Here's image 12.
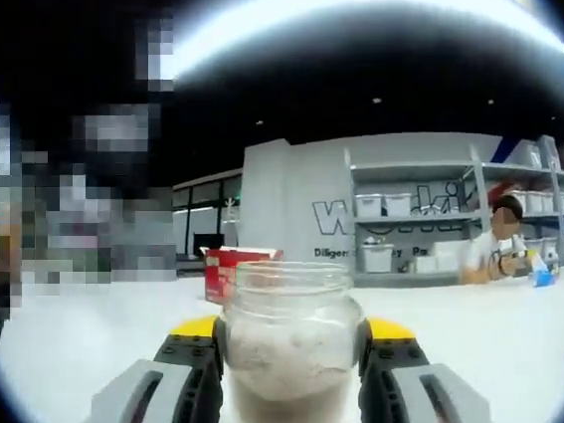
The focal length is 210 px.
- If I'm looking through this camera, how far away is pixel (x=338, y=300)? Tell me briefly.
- Seen from the camera, pixel (x=338, y=300) lies at a depth of 0.3 feet.
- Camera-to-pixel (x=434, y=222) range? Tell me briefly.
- Pixel (x=434, y=222) has a depth from the camera of 6.9 feet.
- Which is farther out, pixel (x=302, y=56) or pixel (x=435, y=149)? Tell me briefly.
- Of pixel (x=302, y=56) and pixel (x=435, y=149), the camera is farther from pixel (x=435, y=149).
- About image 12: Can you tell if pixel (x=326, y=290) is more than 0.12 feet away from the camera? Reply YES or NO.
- YES
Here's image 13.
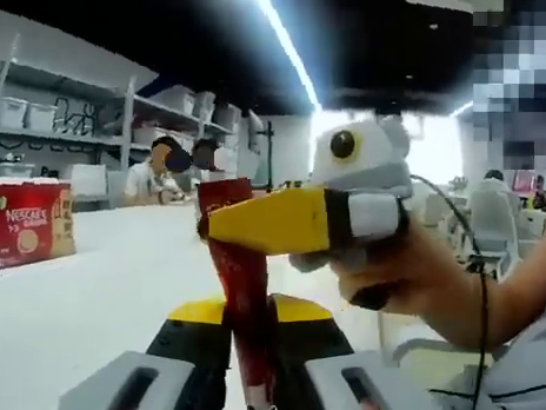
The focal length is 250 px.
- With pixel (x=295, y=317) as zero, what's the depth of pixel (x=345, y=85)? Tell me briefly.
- How much farther pixel (x=345, y=85) is than pixel (x=295, y=317) from the camera: 12.9 feet.
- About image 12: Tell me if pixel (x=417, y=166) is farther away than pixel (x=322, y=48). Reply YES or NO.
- YES
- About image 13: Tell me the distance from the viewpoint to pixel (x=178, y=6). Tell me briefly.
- Pixel (x=178, y=6) appears at a camera distance of 6.0 feet.
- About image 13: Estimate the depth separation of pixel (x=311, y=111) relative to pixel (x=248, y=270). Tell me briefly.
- With pixel (x=248, y=270) set to zero depth, pixel (x=311, y=111) sits at 15.9 feet.
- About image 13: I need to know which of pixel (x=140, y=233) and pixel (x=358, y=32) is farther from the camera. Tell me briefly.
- Out of pixel (x=140, y=233) and pixel (x=358, y=32), the one further from the camera is pixel (x=358, y=32).
